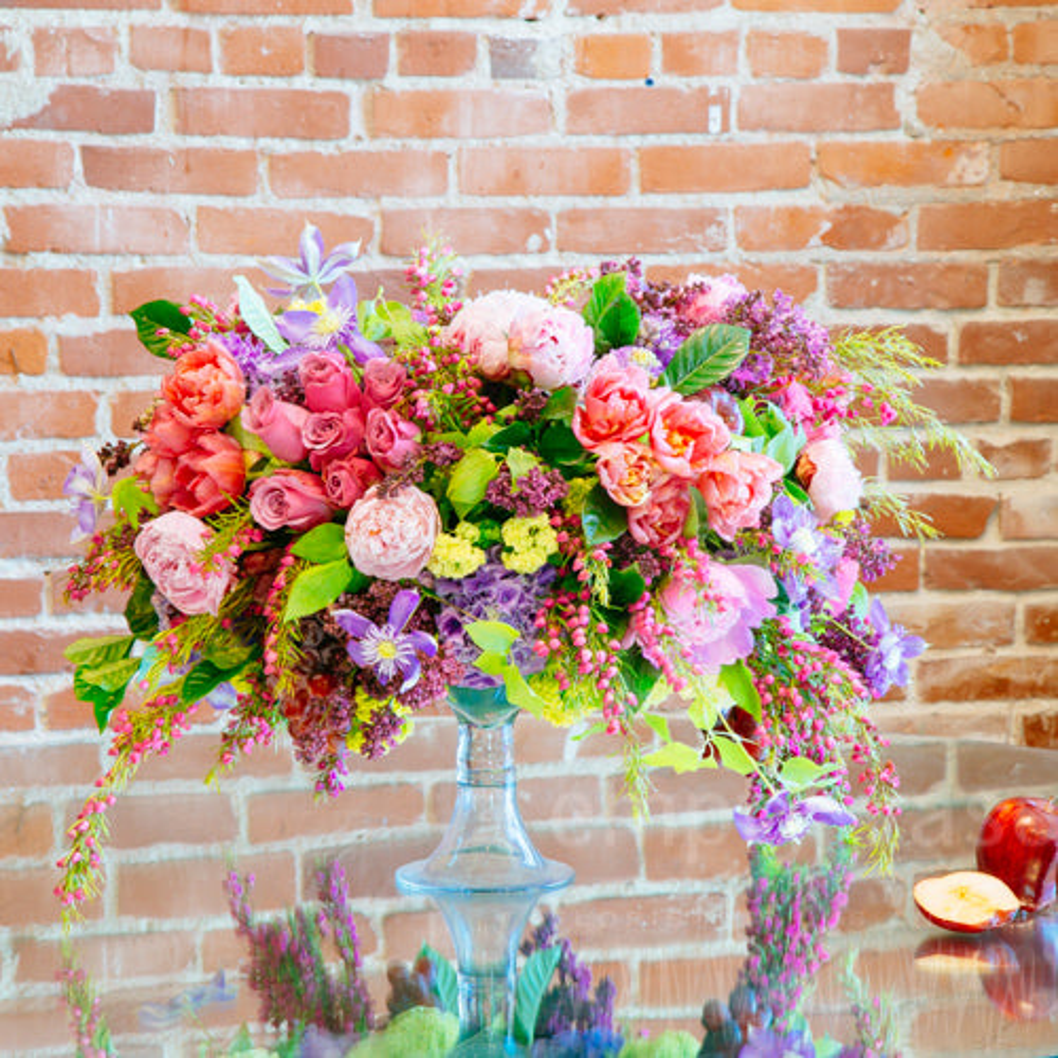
> Find the depth of the flower arrangement.
Depth: 1.52 m.
> Find the depth of the pink peony at (720, 612).
Depth: 1.52 m.
> Find the depth of the brick at (96, 229).
Depth: 2.46 m.
> Find the depth of the peony bloom at (183, 563).
Depth: 1.56 m.
> Find the depth of the purple clematis flower at (790, 817).
Depth: 1.56 m.
> Find the depth of the apple slice.
Depth: 1.57 m.
> Which is closer to where the photo was taken from, the surface at (764, 53) or the surface at (356, 860)?
The surface at (356, 860) is nearer the lens.
